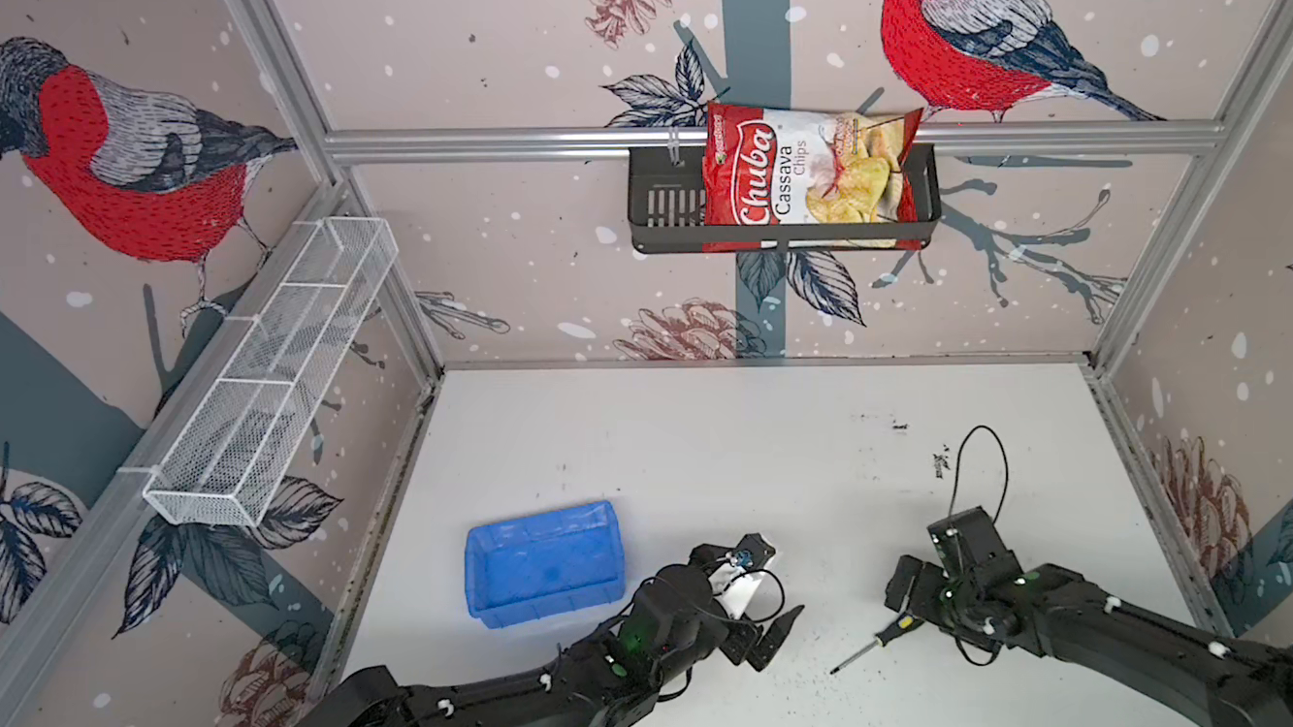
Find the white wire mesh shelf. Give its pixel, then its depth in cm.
(238, 447), 72.6 cm
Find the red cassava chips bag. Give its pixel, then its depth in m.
(763, 165), 0.890 m
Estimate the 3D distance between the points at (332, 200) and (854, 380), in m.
0.85
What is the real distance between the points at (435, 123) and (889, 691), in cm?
96.7
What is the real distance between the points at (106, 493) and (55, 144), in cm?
30.4
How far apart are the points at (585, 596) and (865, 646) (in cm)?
36.7
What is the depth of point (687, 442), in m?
1.10
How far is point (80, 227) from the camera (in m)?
0.62
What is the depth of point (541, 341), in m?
1.24
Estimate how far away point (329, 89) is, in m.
0.91
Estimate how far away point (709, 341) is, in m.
1.25
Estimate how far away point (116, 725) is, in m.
0.66
